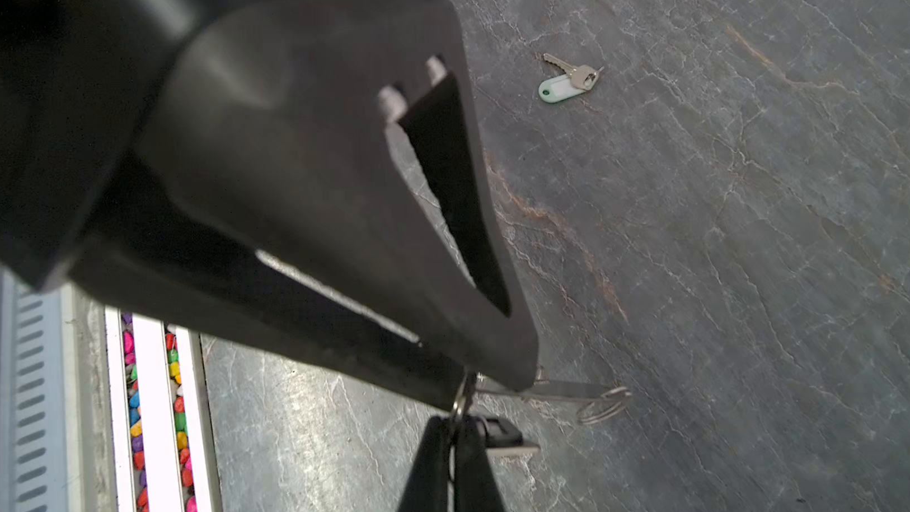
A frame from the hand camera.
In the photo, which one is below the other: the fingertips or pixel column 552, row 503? Pixel column 552, row 503.
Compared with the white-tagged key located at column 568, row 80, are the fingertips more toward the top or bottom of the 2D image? Bottom.
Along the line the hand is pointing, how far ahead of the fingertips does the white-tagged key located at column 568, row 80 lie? Approx. 11.5 in.
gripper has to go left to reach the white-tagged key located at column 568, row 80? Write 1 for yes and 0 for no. 0
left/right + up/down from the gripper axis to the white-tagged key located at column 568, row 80 Right by 4.4 in and up by 1.6 in.
